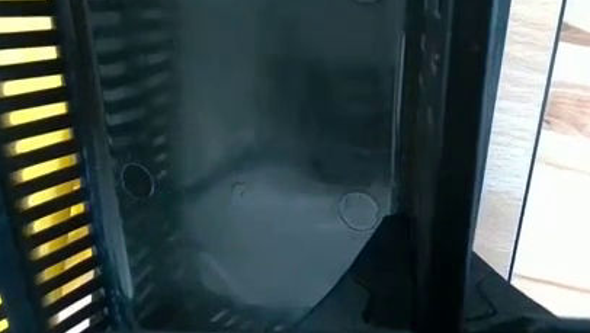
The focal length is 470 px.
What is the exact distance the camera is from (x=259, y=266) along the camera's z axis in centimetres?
19.4

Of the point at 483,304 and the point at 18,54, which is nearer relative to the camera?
the point at 483,304

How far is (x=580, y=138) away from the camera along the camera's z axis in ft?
0.745

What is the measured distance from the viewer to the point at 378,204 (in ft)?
0.579

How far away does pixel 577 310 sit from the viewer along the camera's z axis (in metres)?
0.237

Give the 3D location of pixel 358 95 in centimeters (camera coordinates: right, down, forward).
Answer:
(2.3, -2.6, 16.8)

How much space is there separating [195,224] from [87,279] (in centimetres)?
4.9

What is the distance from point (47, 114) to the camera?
0.603 ft

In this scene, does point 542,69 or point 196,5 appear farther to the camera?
point 542,69

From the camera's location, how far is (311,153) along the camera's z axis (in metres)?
0.179

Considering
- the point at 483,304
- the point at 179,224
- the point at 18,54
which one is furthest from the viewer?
the point at 179,224

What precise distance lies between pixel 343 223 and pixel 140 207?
0.279ft

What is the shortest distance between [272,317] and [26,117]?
11.9cm

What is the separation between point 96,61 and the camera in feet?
0.628

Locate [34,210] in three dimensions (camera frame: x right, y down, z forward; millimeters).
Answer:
(-93, 16, 182)

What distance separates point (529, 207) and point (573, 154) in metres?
0.036

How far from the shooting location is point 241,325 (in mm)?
202

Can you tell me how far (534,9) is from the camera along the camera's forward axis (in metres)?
0.217

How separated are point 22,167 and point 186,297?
8.0 centimetres

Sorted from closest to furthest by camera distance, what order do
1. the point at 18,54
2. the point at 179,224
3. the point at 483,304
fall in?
the point at 483,304 → the point at 18,54 → the point at 179,224

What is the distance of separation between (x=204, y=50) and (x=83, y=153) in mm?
65

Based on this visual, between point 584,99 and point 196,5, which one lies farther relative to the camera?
point 584,99

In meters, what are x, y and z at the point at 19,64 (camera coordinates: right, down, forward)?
(-0.095, -0.036, 0.174)
